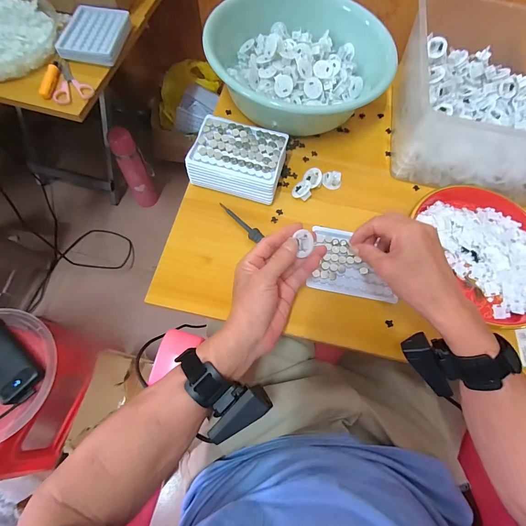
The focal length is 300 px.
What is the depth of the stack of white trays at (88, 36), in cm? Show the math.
Edge pixels: (62, 31), (126, 41)
Actual size parallel to the image plane ≈ 11.9 cm
Apparent size = √((126 − 62)² + (41 − 31)²) = 65 px
Depth = focal length × actual size ÷ apparent size = 300 × 11.9 ÷ 65 = 54.9 cm
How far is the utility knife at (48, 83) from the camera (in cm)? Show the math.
Edge pixels: (56, 63), (42, 98)
Actual size parallel to the image plane ≈ 6.5 cm
Apparent size = √((56 − 42)² + (98 − 63)²) = 38 px
Depth = focal length × actual size ÷ apparent size = 300 × 6.5 ÷ 38 = 51.3 cm
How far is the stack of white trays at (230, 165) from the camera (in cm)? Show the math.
Edge pixels: (191, 147), (281, 172)
Actual size parallel to the image plane ≈ 14.2 cm
Apparent size = √((281 − 191)² + (172 − 147)²) = 93 px
Depth = focal length × actual size ÷ apparent size = 300 × 14.2 ÷ 93 = 45.8 cm
